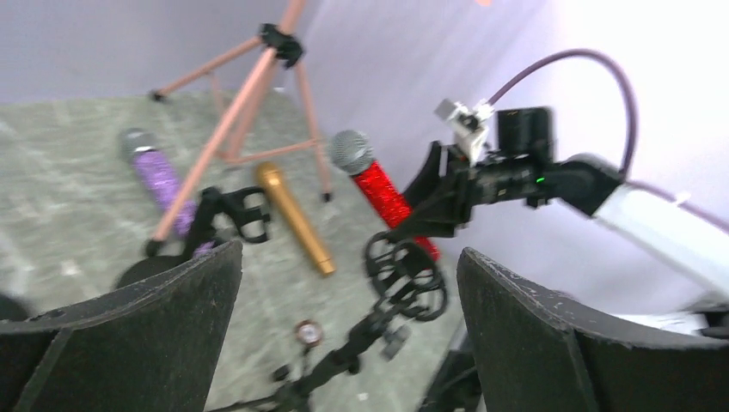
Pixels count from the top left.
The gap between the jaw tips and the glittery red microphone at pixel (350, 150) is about 30 centimetres.
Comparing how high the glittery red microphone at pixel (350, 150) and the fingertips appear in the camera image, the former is higher.
